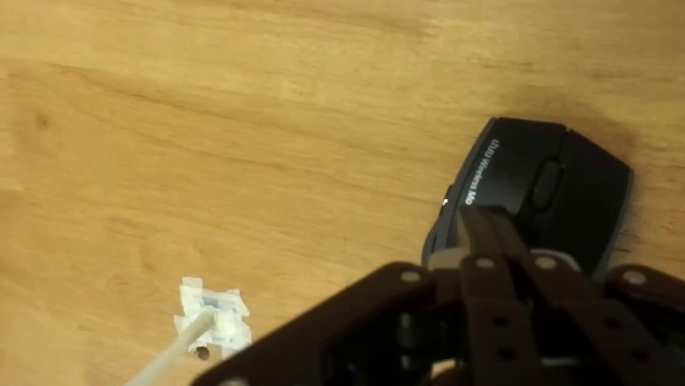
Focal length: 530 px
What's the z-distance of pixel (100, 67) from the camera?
Around 275 millimetres.
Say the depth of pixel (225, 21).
About 239 millimetres from the camera.
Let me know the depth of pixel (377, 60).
Roughly 216 millimetres from the viewpoint.
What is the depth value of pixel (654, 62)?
I'd say 176 millimetres.
